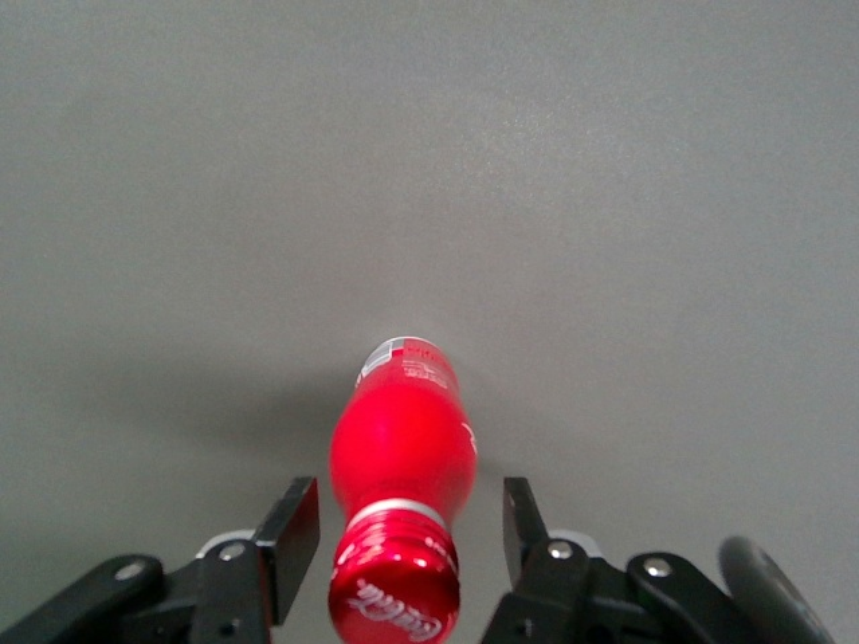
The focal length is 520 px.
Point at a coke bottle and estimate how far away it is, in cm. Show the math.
Pixel: (403, 443)
Edge pixels: (333, 489), (470, 491)
Span in the image = √((470 - 333)² + (491 - 489)²) = 137 px
Real span ≈ 3.9 cm
Depth = focal length × real span / span in the image = 520 × 3.9 / 137 = 14.8 cm
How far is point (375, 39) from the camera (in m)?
0.263
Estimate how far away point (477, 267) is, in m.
0.277
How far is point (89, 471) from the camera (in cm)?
28.5
